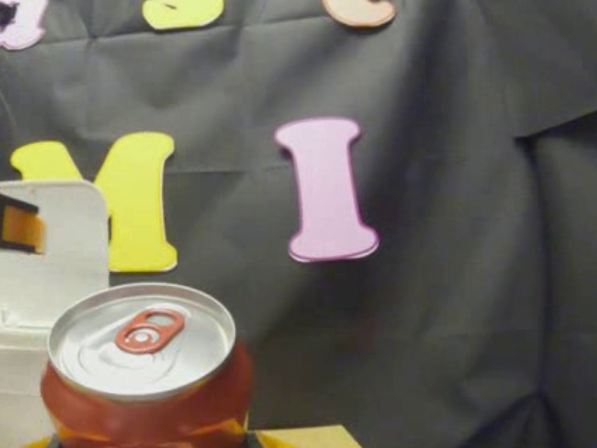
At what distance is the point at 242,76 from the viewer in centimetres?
89.2

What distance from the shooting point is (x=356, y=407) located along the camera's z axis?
80.2 cm

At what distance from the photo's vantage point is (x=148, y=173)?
83.7 centimetres

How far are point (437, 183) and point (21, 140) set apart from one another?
0.861 meters

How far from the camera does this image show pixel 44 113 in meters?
0.835

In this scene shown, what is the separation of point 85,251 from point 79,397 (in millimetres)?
441

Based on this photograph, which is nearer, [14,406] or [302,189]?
[14,406]

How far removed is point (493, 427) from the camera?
0.787m

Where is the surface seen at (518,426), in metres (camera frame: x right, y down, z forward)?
(0.515, 0.458, 0.789)

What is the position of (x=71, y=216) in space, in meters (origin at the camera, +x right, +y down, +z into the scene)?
(-0.266, -0.012, 0.486)

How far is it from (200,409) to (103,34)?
41.06 inches

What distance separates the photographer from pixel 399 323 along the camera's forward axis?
2.691 feet

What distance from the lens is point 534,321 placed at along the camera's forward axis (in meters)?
0.813

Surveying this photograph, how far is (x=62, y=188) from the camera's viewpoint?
486 mm

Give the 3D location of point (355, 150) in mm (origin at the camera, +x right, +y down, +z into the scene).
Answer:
(113, -156, 847)

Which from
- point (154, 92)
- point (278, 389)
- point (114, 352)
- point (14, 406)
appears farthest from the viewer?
point (154, 92)

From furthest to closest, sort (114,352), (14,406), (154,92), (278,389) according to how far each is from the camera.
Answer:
(154,92)
(278,389)
(14,406)
(114,352)

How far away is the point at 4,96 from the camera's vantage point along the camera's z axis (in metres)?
0.832

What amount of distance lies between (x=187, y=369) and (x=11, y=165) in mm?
923

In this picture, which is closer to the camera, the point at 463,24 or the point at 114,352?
the point at 114,352

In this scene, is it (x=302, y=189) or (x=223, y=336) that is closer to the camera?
(x=223, y=336)

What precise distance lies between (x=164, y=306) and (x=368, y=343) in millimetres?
748

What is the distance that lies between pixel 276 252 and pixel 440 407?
0.481 meters
